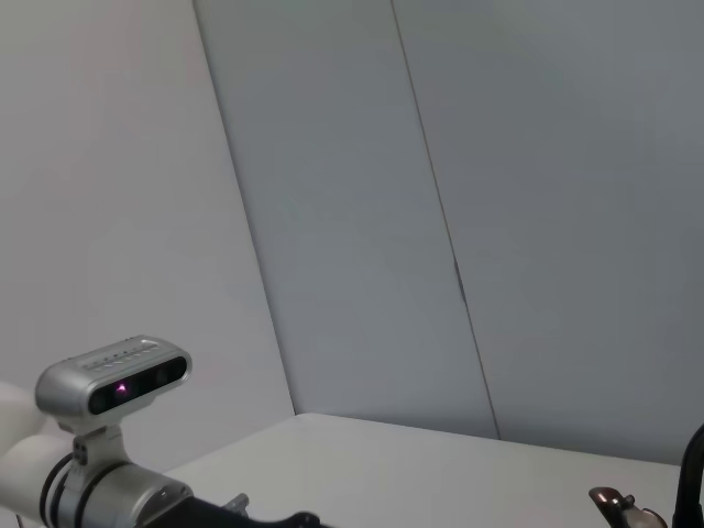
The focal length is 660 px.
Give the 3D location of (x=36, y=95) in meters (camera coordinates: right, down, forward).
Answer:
(-0.392, -0.208, 0.818)

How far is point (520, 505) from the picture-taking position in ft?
1.88

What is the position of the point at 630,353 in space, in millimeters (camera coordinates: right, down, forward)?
(247, 80, 611)

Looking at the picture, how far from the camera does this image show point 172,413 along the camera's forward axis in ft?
2.96

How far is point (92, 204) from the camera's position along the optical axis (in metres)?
0.85

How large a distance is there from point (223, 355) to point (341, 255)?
0.779ft

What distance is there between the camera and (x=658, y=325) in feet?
1.92

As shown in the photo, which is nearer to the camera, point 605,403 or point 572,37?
point 572,37

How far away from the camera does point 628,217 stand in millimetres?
581

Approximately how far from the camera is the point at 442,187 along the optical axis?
0.73m

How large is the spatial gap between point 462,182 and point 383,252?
15.7 cm

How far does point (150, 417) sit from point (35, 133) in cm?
38.4

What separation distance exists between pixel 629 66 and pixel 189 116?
0.62m

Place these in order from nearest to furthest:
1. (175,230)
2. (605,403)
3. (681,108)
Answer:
(681,108), (605,403), (175,230)

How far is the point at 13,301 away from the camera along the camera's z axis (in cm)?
78.2

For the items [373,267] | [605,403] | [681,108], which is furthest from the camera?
[373,267]

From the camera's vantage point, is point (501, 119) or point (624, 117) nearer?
point (624, 117)

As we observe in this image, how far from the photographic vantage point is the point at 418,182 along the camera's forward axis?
75.3 centimetres

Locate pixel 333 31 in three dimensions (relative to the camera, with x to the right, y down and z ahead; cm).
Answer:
(-3.0, -27.8, 79.3)

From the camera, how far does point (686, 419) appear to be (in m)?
0.59

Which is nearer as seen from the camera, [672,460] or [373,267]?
[672,460]

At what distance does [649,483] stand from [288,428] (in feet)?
1.75

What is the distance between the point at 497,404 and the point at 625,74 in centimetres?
37.6
